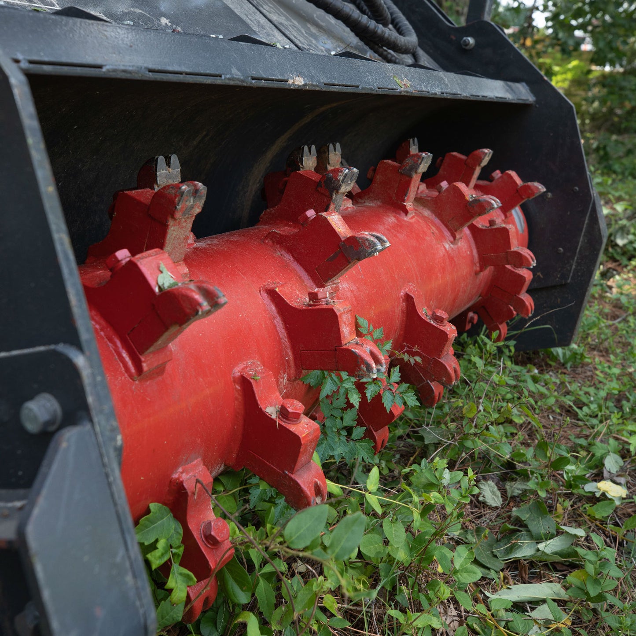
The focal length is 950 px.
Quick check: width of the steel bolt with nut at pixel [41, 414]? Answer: 3.4 cm
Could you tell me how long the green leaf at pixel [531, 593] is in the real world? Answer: 9.7 cm
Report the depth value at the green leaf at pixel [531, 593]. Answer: 117.4 cm
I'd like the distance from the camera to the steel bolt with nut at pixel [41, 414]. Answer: 75.7 cm
